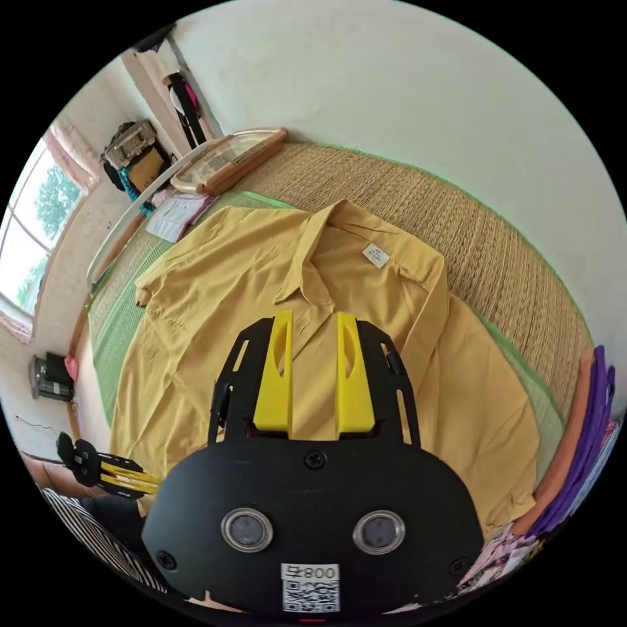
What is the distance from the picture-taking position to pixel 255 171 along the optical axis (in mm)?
471

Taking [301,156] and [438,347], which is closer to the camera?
[438,347]

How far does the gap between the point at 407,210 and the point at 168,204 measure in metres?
0.87

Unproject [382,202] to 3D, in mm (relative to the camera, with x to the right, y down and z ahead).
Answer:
(146, -253, 335)

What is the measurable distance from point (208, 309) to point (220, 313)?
35 millimetres

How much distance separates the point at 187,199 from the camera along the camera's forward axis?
0.50m

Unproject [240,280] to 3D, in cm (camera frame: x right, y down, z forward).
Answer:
(-14.1, -7.0, 32.3)

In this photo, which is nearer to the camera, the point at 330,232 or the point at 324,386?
the point at 324,386

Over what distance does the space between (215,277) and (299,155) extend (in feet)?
1.61

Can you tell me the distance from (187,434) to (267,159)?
808mm

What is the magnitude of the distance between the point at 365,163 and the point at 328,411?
0.59 meters

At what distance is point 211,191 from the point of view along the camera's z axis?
429mm

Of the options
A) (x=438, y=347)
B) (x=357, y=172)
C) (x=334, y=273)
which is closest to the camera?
(x=438, y=347)

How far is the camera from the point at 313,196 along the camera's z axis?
37.7cm

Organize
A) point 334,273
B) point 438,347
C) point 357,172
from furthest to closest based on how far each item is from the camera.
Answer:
point 357,172 > point 334,273 > point 438,347

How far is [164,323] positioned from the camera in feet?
1.10

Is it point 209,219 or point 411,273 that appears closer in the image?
point 411,273

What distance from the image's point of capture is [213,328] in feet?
1.00

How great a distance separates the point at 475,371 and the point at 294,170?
2.111ft

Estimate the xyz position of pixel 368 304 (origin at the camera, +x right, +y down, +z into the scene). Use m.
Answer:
(0.080, -0.020, 0.266)

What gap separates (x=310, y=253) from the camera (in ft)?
0.90

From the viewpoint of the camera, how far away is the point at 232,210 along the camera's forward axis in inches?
15.69

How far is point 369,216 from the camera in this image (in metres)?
0.30
